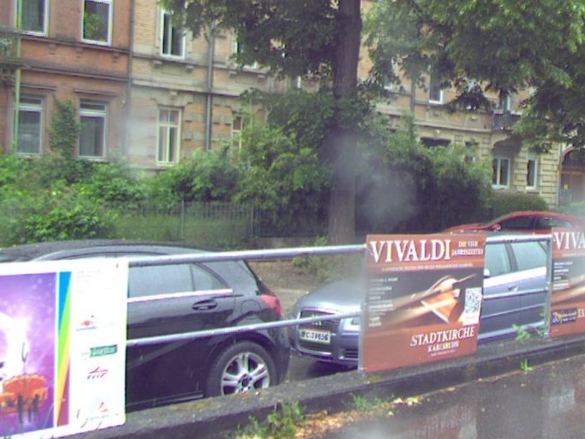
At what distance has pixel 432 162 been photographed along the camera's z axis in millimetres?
26916

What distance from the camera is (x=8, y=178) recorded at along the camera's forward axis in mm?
22961

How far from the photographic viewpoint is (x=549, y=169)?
4302cm

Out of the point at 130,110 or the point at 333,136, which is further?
the point at 130,110

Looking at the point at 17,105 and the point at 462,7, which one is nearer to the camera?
the point at 462,7

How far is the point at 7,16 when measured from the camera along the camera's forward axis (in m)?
25.2

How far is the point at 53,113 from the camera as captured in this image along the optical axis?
26.2m

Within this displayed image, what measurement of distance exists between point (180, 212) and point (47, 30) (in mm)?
8371

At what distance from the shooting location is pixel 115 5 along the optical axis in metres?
27.3

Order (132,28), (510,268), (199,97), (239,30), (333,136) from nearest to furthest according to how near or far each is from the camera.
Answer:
(510,268), (333,136), (239,30), (132,28), (199,97)

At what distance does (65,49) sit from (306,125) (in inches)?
518

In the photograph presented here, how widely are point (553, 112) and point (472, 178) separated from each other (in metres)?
3.35

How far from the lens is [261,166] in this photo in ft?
77.9

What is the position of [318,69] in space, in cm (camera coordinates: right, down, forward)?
(57, -298, 1725)

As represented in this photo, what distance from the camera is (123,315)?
6.31 m

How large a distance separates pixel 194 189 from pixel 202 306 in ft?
56.2

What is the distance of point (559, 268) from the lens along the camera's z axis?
653 centimetres

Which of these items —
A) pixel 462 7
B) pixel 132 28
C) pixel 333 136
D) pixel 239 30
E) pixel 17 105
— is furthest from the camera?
pixel 132 28

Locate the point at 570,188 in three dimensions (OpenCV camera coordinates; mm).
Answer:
(15006, -1580, 44522)

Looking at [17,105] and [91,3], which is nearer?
[17,105]

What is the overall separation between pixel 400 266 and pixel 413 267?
0.42ft

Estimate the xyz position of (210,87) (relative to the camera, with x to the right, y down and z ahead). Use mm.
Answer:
(-2829, -4449, 29430)

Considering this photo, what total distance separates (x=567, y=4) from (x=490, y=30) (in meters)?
1.43
